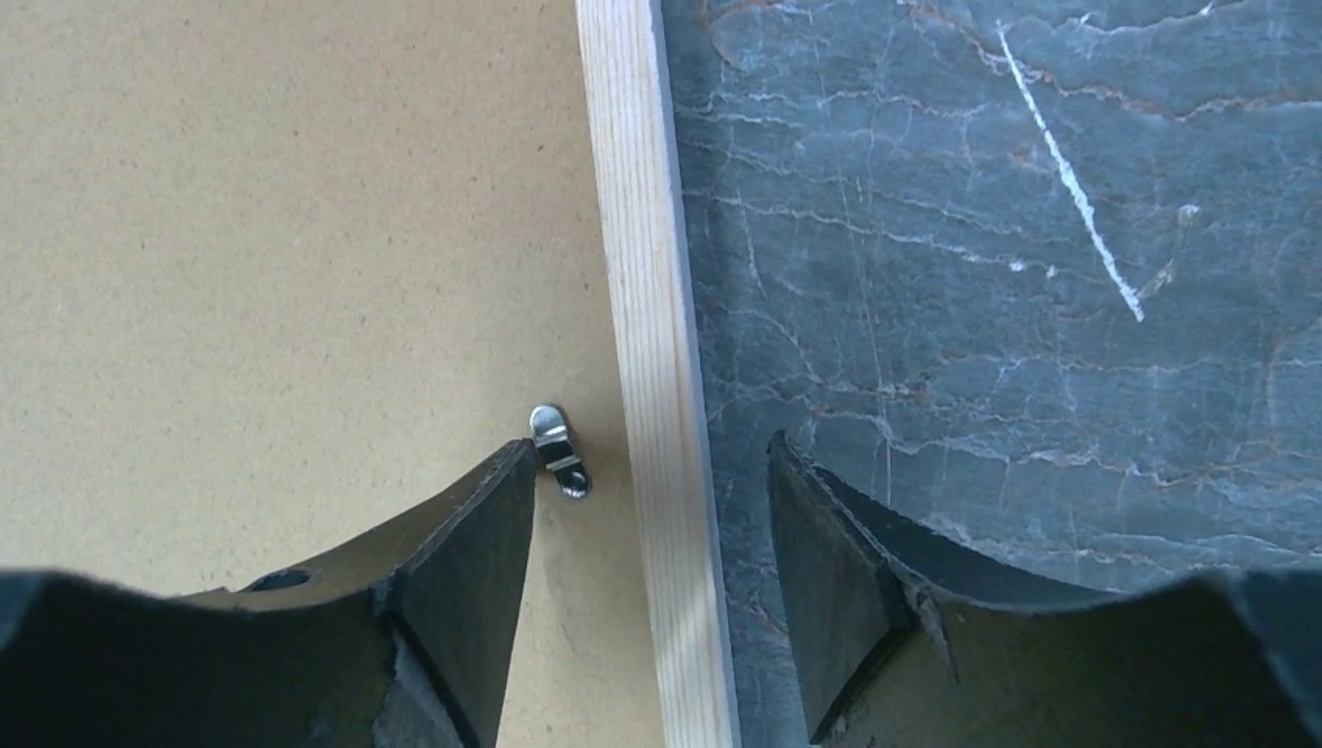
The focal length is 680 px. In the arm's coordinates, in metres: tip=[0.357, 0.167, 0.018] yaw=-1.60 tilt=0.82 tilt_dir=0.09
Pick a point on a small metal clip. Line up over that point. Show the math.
Small metal clip: at (562, 460)
Spot straight below the gripper: (650, 452)
Offset right in the picture ~ -0.021 m
Offset up in the picture ~ -0.003 m
Picture right, in the arm's axes = (cos(yaw), sin(yaw)) = (cos(-1.60), sin(-1.60)) = (-0.029, -1.000)
Picture up, in the arm's axes = (-sin(yaw), cos(yaw)) = (1.000, -0.029)
Move = offset right * picture right + offset up * picture up = -0.021 * (-0.029, -1.000) + (-0.003) * (1.000, -0.029) = (-0.002, 0.021) m
Goal = tip + move = (0.357, 0.167) + (-0.002, 0.021) = (0.355, 0.188) m
Length of the move = sqrt((-0.002)**2 + 0.021**2) = 0.021 m
Lined up before the move (within 0.02 m)? 0.021 >= 0.02, so no
